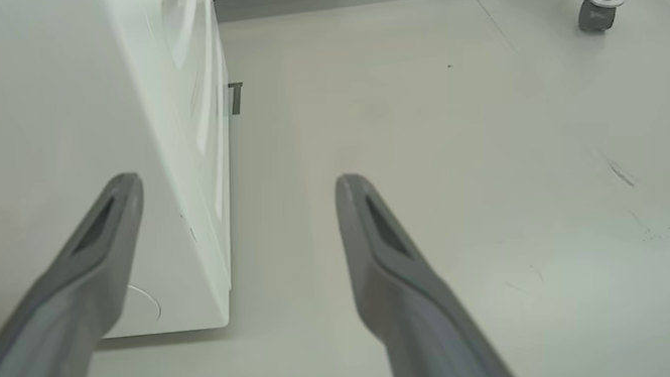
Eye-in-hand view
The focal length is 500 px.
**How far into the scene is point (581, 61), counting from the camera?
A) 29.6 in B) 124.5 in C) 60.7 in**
A)

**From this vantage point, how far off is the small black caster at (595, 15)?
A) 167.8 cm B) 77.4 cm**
B)

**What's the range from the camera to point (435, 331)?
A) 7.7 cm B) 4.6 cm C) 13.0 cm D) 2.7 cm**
A)

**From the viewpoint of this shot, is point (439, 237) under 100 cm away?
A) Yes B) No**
A)

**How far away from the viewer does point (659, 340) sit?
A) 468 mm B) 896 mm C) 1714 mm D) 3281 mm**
A)

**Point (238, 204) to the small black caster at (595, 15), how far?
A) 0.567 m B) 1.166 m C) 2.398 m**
A)

